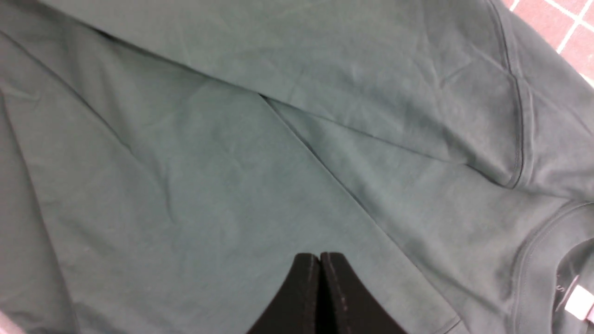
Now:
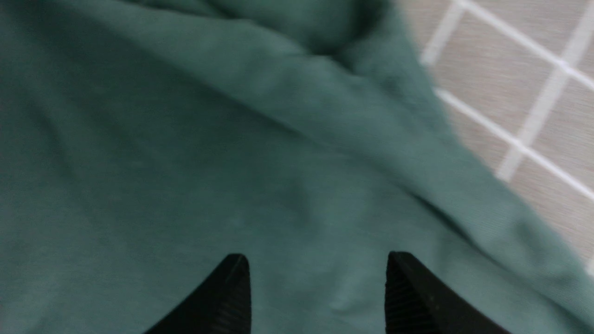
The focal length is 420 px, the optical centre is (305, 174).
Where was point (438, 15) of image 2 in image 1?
out of view
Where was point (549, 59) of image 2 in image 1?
out of view
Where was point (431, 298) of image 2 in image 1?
on the gripper
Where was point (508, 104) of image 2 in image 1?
out of view
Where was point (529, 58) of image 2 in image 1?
out of view
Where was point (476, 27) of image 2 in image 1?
out of view
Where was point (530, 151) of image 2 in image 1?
out of view
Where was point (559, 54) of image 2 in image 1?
out of view
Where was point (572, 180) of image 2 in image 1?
out of view
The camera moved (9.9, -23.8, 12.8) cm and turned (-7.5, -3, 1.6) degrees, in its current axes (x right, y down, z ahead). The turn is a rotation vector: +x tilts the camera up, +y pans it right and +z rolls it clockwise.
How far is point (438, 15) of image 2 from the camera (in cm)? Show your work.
In image 1: out of view, so can't triangulate
Depth by eye ≈ 18.7 cm
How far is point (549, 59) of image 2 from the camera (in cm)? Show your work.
In image 1: out of view, so can't triangulate
Depth by eye ≈ 18.5 cm
